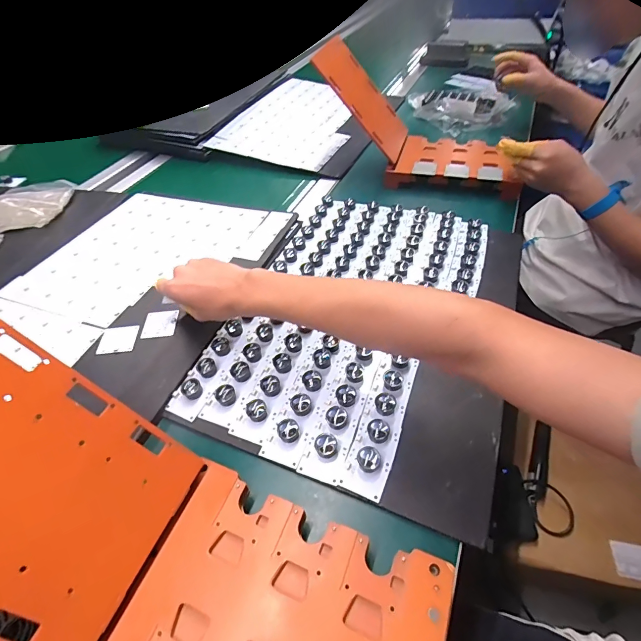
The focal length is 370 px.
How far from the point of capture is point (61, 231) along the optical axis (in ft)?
2.363

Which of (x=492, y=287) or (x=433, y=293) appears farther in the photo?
(x=492, y=287)

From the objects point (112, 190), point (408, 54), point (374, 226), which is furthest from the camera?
point (408, 54)

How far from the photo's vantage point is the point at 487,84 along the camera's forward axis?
40.52 inches

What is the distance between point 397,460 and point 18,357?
1.641ft

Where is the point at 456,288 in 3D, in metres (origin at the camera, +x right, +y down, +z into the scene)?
(0.189, -0.044, 0.521)

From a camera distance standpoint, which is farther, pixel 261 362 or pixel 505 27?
pixel 505 27

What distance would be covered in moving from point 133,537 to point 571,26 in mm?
2233

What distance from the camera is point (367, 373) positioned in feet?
1.490

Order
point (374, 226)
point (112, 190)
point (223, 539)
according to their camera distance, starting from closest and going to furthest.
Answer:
point (223, 539) → point (374, 226) → point (112, 190)

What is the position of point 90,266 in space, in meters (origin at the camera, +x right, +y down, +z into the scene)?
(-0.377, -0.089, 0.614)

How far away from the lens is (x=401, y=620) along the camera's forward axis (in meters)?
0.276

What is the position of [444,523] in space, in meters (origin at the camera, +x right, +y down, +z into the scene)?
(0.114, 0.187, 0.344)

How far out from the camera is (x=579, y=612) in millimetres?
835

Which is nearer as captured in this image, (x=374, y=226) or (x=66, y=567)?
(x=66, y=567)

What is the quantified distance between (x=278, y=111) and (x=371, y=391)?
2.763ft

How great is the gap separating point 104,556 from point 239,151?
802 mm

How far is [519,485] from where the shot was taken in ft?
2.765

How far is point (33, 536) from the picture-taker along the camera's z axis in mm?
260

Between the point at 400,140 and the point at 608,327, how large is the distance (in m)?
0.568

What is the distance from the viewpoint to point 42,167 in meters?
1.138

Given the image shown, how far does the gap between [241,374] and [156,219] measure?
1.369 ft

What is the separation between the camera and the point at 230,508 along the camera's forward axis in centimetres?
33.7
